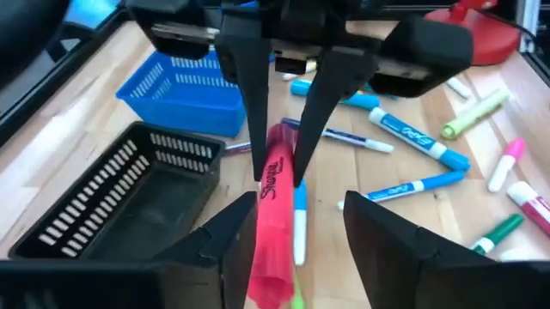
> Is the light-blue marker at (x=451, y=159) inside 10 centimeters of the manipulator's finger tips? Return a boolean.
false
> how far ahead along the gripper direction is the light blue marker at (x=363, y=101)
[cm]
27.0 centimeters
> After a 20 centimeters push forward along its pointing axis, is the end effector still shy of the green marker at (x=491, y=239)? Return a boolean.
false
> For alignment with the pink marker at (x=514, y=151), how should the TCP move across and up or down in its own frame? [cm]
right: 24.6 centimeters and down: 4.0 centimeters
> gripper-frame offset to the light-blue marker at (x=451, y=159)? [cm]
right: 17.3 centimeters, down: 4.6 centimeters and forward: 17.7 centimeters
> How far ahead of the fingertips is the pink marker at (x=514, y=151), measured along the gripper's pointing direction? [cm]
18.7 centimeters
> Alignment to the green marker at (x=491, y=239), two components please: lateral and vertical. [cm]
right: 17.7 centimeters and down: 9.5 centimeters
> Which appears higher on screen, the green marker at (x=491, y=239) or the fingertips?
the fingertips
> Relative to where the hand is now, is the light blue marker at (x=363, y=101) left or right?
right
